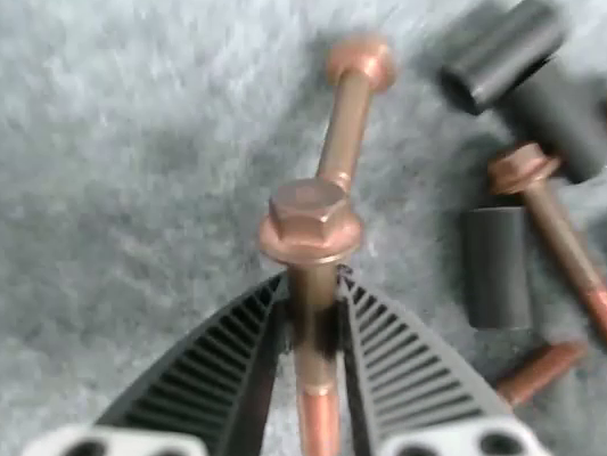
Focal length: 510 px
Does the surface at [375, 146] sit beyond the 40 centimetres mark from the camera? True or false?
false
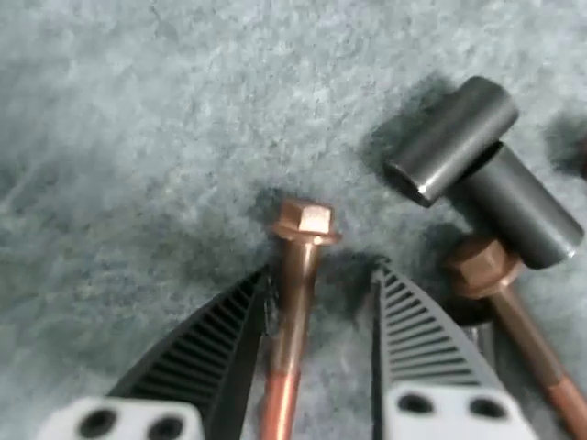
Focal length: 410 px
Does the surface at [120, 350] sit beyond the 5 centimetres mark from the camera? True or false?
true
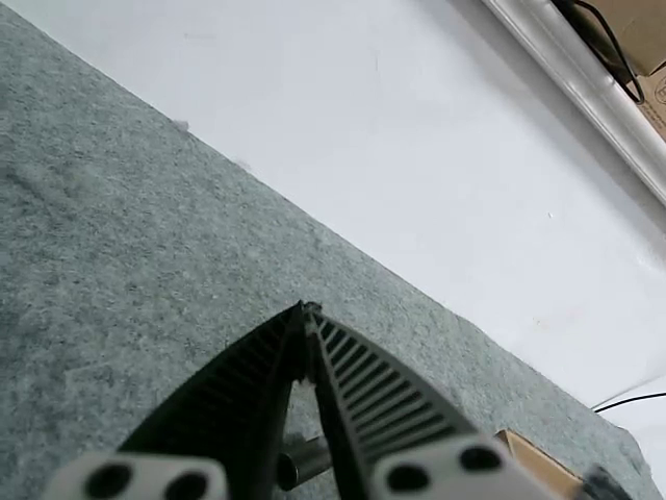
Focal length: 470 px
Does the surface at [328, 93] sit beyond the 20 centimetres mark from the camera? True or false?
true
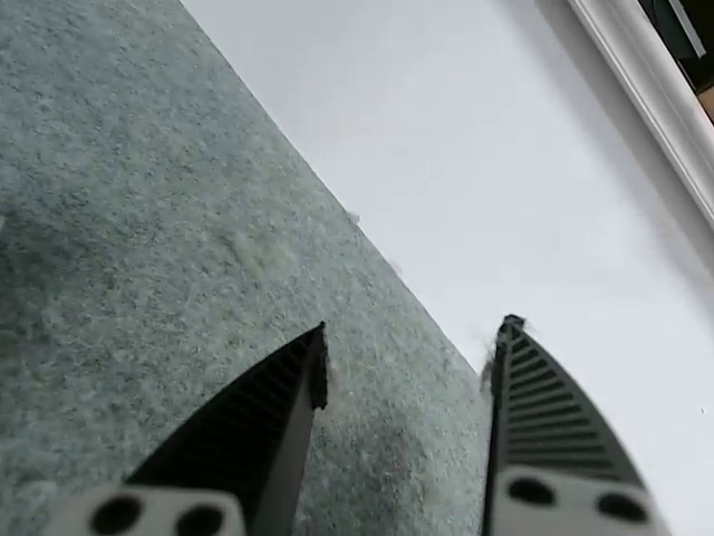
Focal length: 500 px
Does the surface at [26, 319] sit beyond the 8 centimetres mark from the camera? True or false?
true
